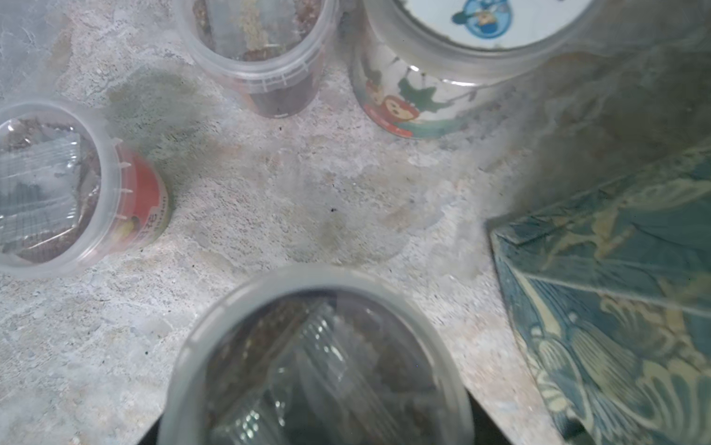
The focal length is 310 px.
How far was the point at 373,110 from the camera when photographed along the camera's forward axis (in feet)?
0.563

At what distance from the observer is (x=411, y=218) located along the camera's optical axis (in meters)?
0.184

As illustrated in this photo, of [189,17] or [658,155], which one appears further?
[658,155]

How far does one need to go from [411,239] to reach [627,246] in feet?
0.287

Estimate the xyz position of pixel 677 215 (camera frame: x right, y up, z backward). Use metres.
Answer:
(0.112, 0.003, -0.126)

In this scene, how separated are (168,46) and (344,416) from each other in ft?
0.681

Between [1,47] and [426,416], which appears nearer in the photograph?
[426,416]

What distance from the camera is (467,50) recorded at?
103mm

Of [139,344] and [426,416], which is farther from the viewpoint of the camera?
[139,344]

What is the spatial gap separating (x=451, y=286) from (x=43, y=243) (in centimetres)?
19.2

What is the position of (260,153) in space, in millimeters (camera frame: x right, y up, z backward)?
(-56, 38, -178)

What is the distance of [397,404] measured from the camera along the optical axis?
0.074 m

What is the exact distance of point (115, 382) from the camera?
167 millimetres

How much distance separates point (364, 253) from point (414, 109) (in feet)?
0.250

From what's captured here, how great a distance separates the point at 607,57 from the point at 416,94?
14.0 cm

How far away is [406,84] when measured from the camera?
130 mm

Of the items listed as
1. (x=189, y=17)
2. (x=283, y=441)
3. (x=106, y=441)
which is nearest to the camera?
(x=283, y=441)

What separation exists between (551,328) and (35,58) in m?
0.323

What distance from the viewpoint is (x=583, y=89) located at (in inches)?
7.68

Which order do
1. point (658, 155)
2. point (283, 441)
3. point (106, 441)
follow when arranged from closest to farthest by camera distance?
point (283, 441) < point (106, 441) < point (658, 155)

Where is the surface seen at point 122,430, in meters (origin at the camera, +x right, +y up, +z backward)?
(-0.131, -0.109, -0.167)

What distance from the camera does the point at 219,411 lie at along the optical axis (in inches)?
2.52

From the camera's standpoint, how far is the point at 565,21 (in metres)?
0.104
